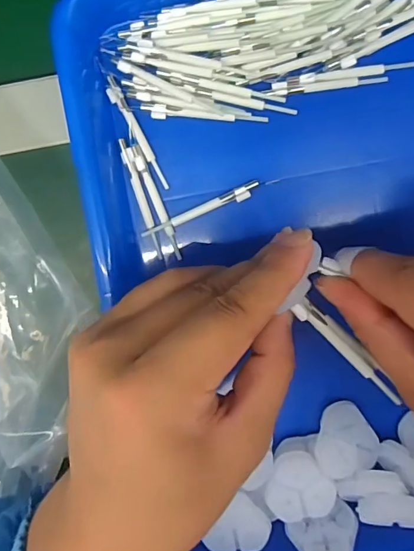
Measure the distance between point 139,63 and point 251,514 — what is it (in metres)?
0.254

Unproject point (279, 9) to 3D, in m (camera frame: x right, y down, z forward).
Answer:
(0.038, -0.139, 0.216)

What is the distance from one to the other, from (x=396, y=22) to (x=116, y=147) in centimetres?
16.6

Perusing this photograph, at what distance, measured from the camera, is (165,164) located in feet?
0.816

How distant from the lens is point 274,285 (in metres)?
0.178

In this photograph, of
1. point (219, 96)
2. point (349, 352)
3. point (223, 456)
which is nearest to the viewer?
point (223, 456)

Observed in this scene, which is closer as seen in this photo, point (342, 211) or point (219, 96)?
point (219, 96)

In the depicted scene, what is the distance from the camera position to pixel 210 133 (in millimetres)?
249

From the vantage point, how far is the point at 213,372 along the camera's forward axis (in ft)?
0.540

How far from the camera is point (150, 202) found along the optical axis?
251mm

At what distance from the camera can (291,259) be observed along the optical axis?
18.2cm

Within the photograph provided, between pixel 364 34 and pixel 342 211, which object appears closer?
pixel 364 34

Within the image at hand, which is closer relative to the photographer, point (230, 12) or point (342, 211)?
point (230, 12)

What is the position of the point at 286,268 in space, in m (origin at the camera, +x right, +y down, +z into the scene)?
(0.032, -0.003, 0.181)

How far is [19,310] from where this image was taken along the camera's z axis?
271 millimetres

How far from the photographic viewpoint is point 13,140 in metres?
0.233

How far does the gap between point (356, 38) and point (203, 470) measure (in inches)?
8.51

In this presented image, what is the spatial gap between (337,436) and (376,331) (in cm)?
9.1

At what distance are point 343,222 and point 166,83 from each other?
14.1 cm

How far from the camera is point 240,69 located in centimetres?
22.6

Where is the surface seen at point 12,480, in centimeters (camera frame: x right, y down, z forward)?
(-11.3, 11.7, 28.0)

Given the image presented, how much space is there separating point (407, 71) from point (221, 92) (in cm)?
10.4

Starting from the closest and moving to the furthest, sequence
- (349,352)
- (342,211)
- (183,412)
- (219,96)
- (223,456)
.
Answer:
(183,412) < (223,456) < (349,352) < (219,96) < (342,211)
